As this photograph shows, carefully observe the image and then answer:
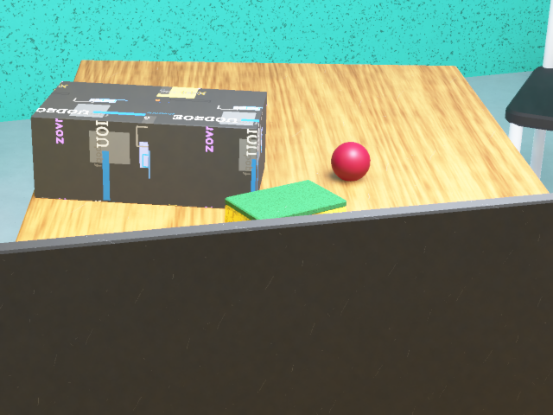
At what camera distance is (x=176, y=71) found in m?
1.52

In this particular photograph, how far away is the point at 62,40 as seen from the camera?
3.67 m

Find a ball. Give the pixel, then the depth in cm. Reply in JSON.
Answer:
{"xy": [350, 161], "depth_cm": 114.6}

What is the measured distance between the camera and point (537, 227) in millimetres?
543

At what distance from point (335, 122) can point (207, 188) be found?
0.30 metres

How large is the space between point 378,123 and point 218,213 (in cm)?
33.3

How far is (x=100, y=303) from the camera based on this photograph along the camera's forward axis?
49.3 centimetres

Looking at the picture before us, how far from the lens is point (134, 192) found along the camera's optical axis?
3.583 ft

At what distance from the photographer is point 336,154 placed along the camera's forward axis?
115.4 cm

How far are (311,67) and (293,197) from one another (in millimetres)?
557

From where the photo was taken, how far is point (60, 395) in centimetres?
51.1

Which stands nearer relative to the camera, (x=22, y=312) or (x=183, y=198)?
(x=22, y=312)

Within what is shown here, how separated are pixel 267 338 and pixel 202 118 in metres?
0.58

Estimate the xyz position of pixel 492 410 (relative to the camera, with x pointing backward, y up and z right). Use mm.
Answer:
(-596, -104, 111)

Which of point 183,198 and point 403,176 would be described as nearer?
point 183,198

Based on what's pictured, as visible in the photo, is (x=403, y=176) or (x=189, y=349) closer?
(x=189, y=349)

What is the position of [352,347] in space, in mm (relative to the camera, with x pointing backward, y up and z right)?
(-546, -66, 36)

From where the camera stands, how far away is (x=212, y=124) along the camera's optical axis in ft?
3.50
